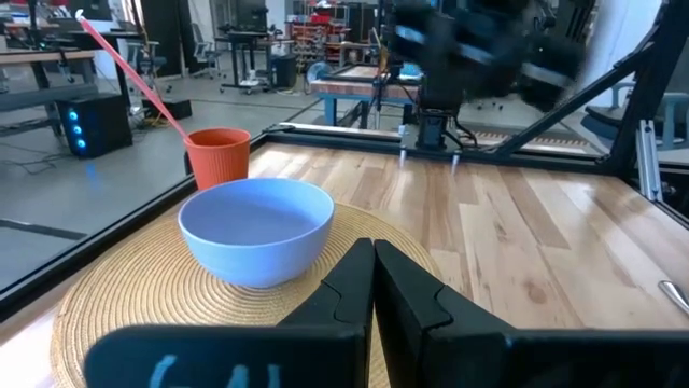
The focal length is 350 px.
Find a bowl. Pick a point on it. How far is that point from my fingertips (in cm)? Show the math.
Where the fingertips would meet: pixel (379, 258), depth ≈ 11.0 cm
Bowl: pixel (256, 227), depth ≈ 40.2 cm
Ahead = object depth - fingertip depth = 40.2 - 11.0 = 29.2 cm
Right of the fingertips ≈ -11.4 cm
Down from the fingertips ≈ 1.6 cm
Straight-line distance = √(ahead² + right² + down²) = √(29.2² + (-11.4)² + 1.6²) = 31.4 cm
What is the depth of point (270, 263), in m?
0.294
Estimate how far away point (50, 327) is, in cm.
30.0
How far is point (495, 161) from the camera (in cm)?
71.2
